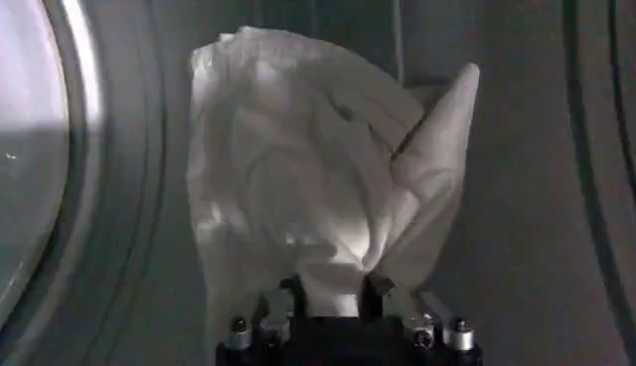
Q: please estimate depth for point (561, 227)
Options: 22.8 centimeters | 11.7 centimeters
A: 22.8 centimeters
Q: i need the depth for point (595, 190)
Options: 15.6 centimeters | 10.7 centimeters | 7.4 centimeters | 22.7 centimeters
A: 22.7 centimeters
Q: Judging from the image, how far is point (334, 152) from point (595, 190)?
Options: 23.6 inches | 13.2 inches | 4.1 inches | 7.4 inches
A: 7.4 inches
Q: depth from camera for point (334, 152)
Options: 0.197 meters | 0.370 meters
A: 0.197 meters
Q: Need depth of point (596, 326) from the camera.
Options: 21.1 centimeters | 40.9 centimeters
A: 21.1 centimeters
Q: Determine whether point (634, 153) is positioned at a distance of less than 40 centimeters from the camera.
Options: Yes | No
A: Yes
